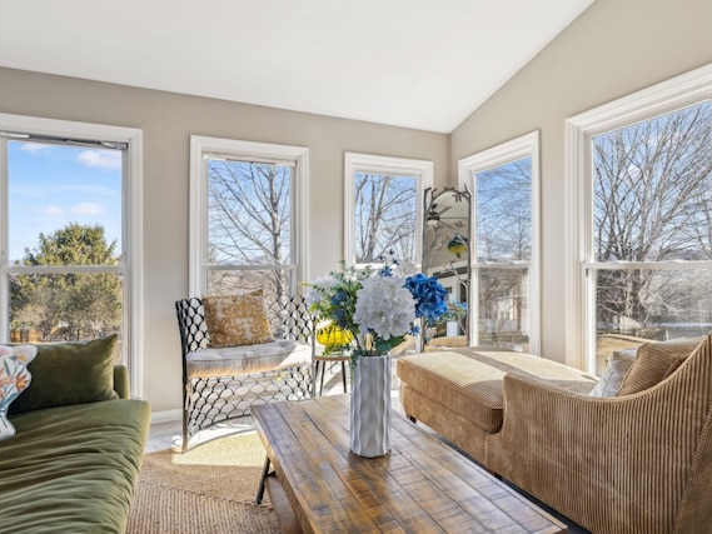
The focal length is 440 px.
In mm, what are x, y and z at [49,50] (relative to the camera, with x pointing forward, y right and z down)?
(2722, -1929, -1362)

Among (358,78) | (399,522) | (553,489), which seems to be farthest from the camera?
(358,78)

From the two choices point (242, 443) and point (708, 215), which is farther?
point (242, 443)

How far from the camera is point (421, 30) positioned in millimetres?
2923

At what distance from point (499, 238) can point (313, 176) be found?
1.69 meters

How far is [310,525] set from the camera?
46.4 inches

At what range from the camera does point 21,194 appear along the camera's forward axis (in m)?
2.95

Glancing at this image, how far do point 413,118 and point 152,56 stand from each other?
2.17 m

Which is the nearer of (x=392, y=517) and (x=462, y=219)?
(x=392, y=517)

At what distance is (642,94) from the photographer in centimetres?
254

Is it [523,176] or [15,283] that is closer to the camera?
[15,283]

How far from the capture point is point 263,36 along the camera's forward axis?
2838 mm

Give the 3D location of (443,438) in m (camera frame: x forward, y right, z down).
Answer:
(2.84, 0.57, 1.11)

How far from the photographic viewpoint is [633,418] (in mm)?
1458

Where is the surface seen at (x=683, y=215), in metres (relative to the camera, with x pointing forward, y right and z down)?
(2.43, 1.81, -0.28)

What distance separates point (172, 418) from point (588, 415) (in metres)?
2.83

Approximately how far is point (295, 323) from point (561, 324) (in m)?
2.04

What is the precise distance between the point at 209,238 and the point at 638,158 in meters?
3.03

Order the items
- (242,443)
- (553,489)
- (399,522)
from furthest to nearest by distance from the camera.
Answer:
1. (242,443)
2. (553,489)
3. (399,522)

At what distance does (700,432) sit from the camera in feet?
4.28

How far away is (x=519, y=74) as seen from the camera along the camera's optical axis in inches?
136

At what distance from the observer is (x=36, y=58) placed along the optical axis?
2.77 meters

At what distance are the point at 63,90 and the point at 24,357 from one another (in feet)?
6.36
